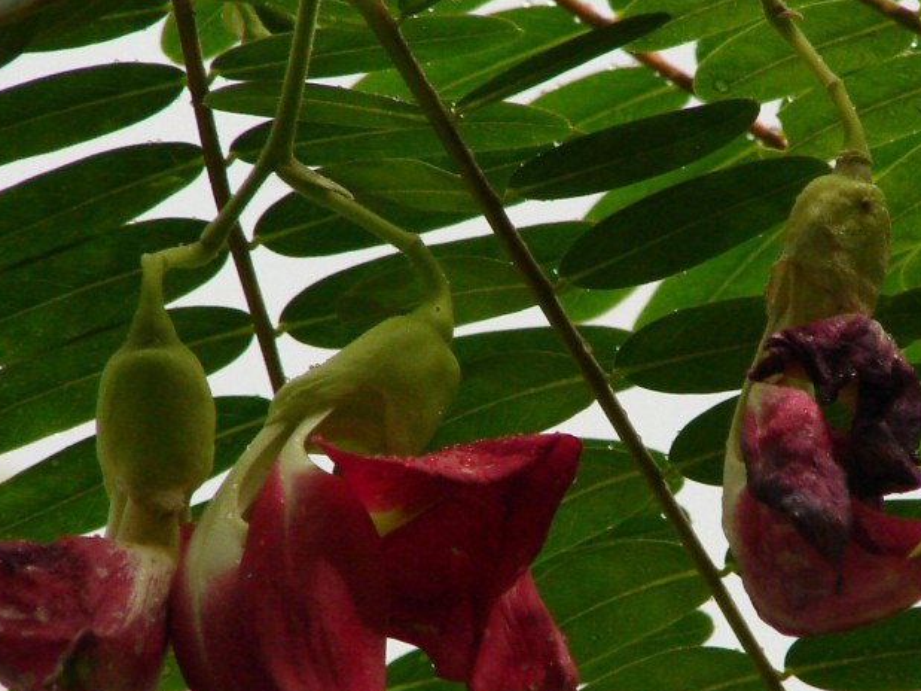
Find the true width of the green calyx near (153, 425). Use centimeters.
Around 1.1 cm

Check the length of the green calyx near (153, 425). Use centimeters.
Around 2.6 cm

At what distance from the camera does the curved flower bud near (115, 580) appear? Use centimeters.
Around 24.0 cm

